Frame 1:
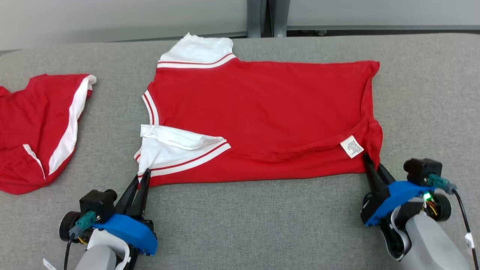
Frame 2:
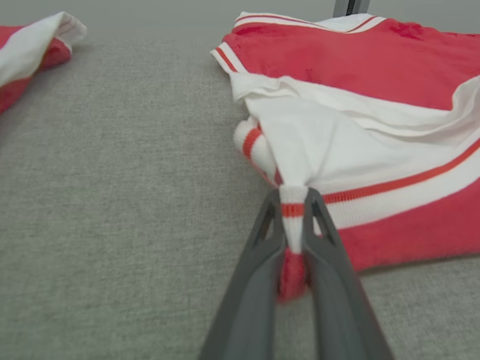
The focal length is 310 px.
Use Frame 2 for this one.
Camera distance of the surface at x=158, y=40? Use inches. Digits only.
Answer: 11
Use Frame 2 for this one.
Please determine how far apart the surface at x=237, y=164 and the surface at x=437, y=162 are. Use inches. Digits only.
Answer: 4
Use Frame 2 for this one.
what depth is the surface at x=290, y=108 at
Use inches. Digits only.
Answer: 5
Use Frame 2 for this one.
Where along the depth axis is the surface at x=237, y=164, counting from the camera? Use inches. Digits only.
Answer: 6
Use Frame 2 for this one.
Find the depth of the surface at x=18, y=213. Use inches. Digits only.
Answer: 6
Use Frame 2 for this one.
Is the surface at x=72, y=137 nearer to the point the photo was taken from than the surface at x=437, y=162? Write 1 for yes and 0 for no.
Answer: 0
